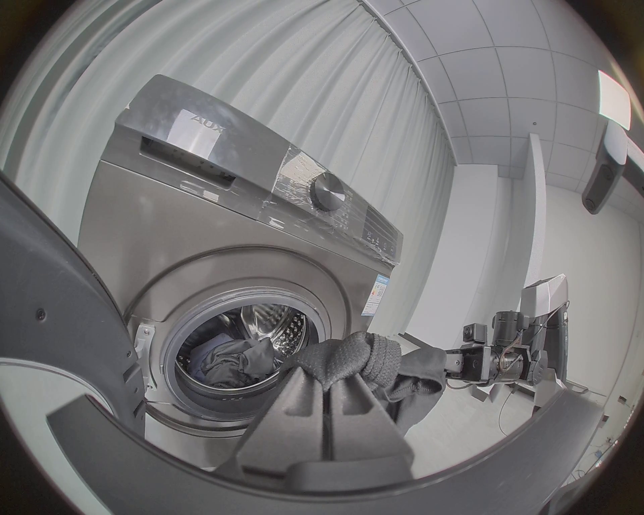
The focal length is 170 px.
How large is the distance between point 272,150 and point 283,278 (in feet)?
0.63

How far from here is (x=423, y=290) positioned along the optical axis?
7.311 feet

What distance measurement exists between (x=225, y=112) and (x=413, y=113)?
195.0cm

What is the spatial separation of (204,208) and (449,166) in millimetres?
3066

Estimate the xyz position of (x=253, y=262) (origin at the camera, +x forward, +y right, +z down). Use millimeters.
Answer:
(241, -99, 8)

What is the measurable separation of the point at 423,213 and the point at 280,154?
6.329 feet

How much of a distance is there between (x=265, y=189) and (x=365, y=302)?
0.34m

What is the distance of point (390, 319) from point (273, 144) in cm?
205.6

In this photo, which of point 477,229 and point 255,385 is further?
point 477,229

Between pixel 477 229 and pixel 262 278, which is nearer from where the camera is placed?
pixel 262 278

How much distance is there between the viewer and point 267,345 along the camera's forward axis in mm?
459

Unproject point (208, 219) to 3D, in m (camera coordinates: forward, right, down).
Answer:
(0.184, -0.136, -0.044)

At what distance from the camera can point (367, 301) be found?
0.42 meters

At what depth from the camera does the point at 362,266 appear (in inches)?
14.50

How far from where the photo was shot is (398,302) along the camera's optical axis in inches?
73.23

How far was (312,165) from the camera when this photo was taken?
0.25 m

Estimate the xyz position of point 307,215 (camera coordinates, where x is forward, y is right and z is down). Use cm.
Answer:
(25.5, -2.2, -6.1)

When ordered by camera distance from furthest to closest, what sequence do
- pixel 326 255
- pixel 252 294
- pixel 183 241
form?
1. pixel 326 255
2. pixel 252 294
3. pixel 183 241

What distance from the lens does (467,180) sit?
81.59 inches

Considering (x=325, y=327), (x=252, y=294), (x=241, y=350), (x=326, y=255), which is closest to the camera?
(x=252, y=294)

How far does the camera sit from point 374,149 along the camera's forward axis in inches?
42.51

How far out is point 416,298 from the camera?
2.16 m

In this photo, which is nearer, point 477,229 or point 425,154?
point 425,154
